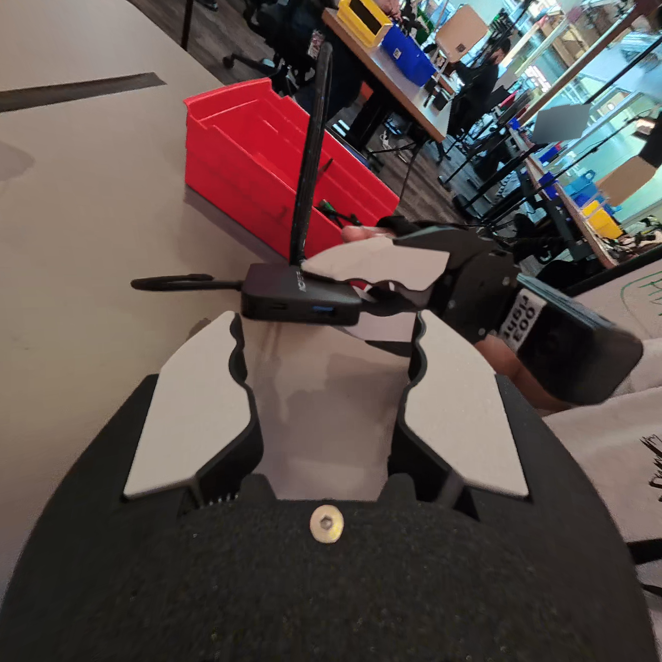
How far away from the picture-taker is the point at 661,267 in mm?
468

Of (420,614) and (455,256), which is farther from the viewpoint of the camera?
(455,256)

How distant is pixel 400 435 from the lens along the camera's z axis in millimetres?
71

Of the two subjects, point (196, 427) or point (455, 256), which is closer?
point (196, 427)

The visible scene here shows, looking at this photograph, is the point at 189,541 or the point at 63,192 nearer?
the point at 189,541

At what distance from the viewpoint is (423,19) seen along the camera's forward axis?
89.80 inches

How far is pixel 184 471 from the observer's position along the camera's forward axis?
61 mm

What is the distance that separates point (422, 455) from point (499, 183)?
5.595 metres

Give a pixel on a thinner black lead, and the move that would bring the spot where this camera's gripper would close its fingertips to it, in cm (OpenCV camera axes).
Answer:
(172, 283), offset (-12.2, -2.7, 7.2)

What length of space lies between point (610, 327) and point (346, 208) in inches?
18.75

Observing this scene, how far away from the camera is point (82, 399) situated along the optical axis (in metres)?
0.222

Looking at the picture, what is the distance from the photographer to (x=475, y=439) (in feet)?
0.222

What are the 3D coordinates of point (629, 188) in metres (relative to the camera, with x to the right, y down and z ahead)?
(1.845, -0.879, 1.717)

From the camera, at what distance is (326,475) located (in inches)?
11.94

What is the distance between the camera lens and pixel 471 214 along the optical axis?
3.375 m

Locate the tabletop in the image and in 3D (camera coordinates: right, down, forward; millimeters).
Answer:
[89,214], at (-252, -121, 290)

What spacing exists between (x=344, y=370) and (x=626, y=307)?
53.6 centimetres

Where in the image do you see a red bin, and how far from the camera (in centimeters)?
(250, 161), 31.9 centimeters

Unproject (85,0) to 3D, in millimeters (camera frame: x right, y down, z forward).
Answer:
(-384, -518, 435)

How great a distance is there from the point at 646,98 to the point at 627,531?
6.644 meters

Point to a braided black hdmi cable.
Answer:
(313,161)
